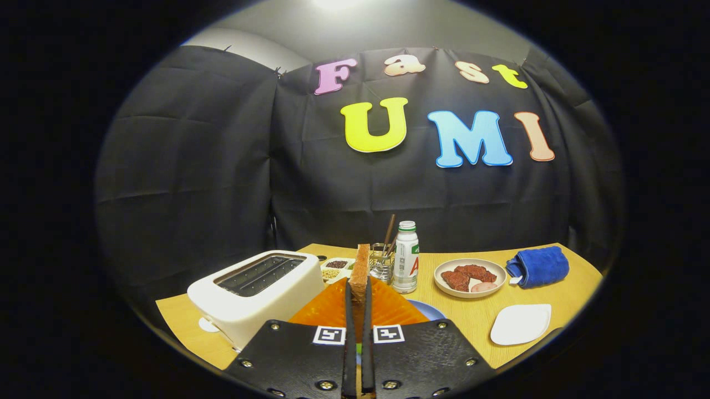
What distance separates the bottle at (406,257) from the upright bread slice at (361,270)?
Answer: They're about 281 millimeters apart.
Work out which of the spot at pixel (482,169) and the spot at pixel (352,105) is closer to the camera.
Answer: The nearer one is the spot at pixel (482,169).
Depth-wise, the table at (477,318) or the upright bread slice at (361,270): which comes first?
Answer: It's the upright bread slice.
In this picture, how far from the camera is the bottle at (406,257)?
Answer: It's 393 millimeters away.
